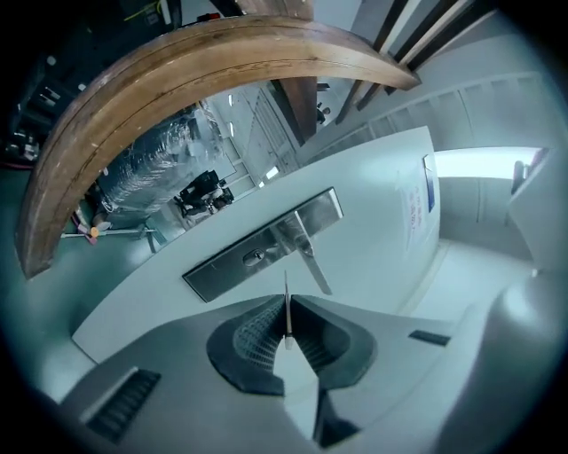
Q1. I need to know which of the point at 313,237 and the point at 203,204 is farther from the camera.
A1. the point at 203,204

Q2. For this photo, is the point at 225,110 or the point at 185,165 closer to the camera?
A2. the point at 185,165

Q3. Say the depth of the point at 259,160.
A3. 3.92 metres

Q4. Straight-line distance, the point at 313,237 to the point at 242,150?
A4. 4.83 metres

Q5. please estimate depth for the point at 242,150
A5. 4.03 metres

